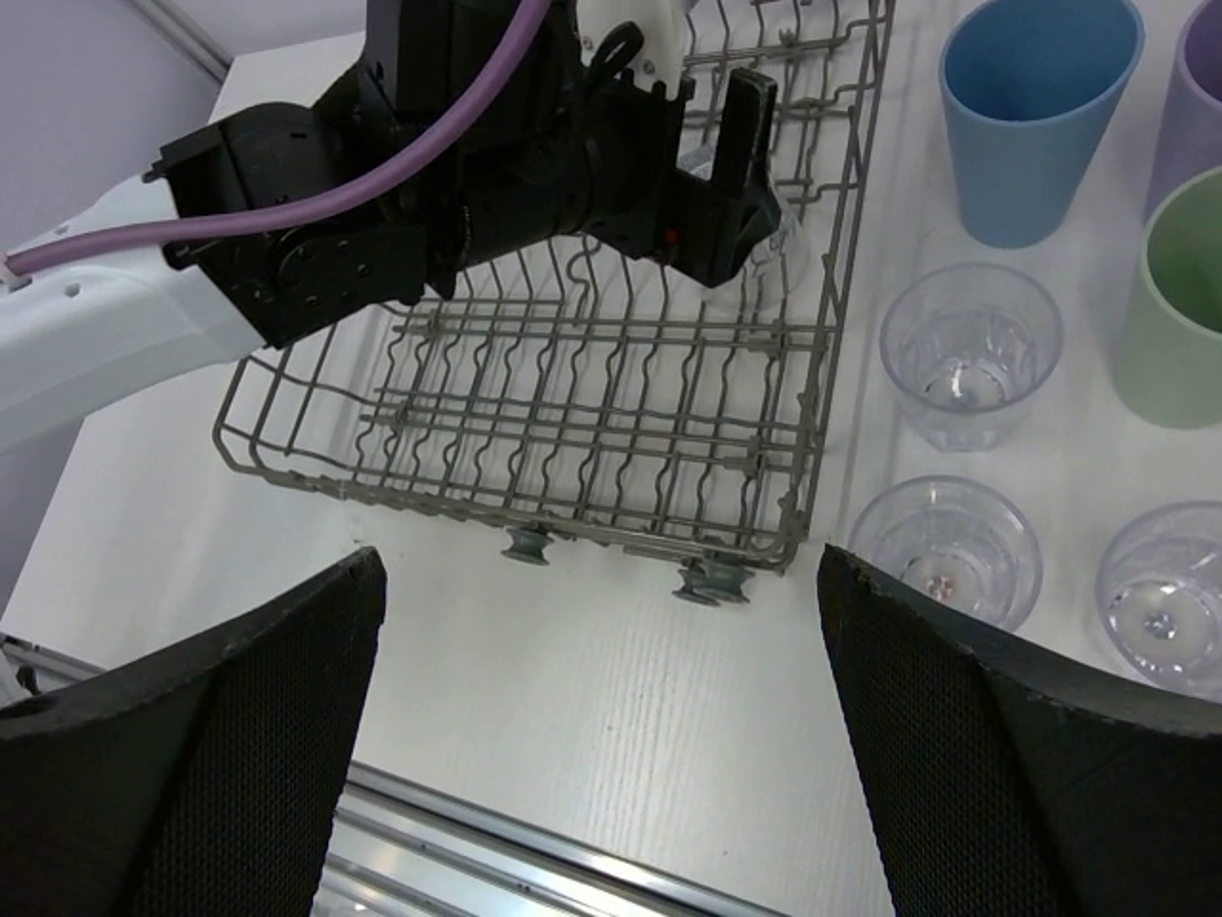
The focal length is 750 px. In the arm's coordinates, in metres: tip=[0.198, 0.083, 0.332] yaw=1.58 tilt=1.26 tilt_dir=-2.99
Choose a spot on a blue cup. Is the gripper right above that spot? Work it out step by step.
Blue cup: at (1037, 71)
Going straight down, the gripper lands at: (824, 679)
Offset right in the image ≈ 0.159 m
Offset up in the image ≈ 0.308 m
Image right, in the arm's axes = (cos(yaw), sin(yaw)) = (cos(1.58), sin(1.58)) = (-0.009, 1.000)
Image up, in the arm's axes = (-sin(yaw), cos(yaw)) = (-1.000, -0.009)
Move = offset right × image right + offset up × image up = 0.159 × (-0.009, 1.000) + 0.308 × (-1.000, -0.009) = (-0.309, 0.156) m
Goal = tip + move = (0.198, 0.083) + (-0.309, 0.156) = (-0.111, 0.239) m
Length of the move = √((-0.309)² + 0.156²) = 0.346 m
Lined up (within 0.02 m)? 0.346 ≥ 0.02, so no
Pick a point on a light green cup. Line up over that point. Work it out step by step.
Light green cup: at (1169, 367)
Going straight down, the gripper lands at: (824, 679)
Offset right in the image ≈ 0.178 m
Offset up in the image ≈ 0.125 m
Image right, in the arm's axes = (cos(yaw), sin(yaw)) = (cos(1.58), sin(1.58)) = (-0.009, 1.000)
Image up, in the arm's axes = (-sin(yaw), cos(yaw)) = (-1.000, -0.009)
Move = offset right × image right + offset up × image up = 0.178 × (-0.009, 1.000) + 0.125 × (-1.000, -0.009) = (-0.127, 0.177) m
Goal = tip + move = (0.198, 0.083) + (-0.127, 0.177) = (0.071, 0.260) m
Length of the move = √((-0.127)² + 0.177²) = 0.218 m
Lined up before moving (within 0.02 m)? 0.218 ≥ 0.02, so no
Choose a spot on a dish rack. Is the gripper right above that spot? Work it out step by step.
Dish rack: at (575, 400)
Going straight down, the gripper lands at: (824, 679)
Offset right in the image ≈ -0.157 m
Offset up in the image ≈ 0.203 m
Image right, in the arm's axes = (cos(yaw), sin(yaw)) = (cos(1.58), sin(1.58)) = (-0.009, 1.000)
Image up, in the arm's axes = (-sin(yaw), cos(yaw)) = (-1.000, -0.009)
Move = offset right × image right + offset up × image up = -0.157 × (-0.009, 1.000) + 0.203 × (-1.000, -0.009) = (-0.202, -0.159) m
Goal = tip + move = (0.198, 0.083) + (-0.202, -0.159) = (-0.004, -0.076) m
Length of the move = √((-0.202)² + (-0.159)²) = 0.257 m
Lined up (within 0.02 m)? 0.257 ≥ 0.02, so no
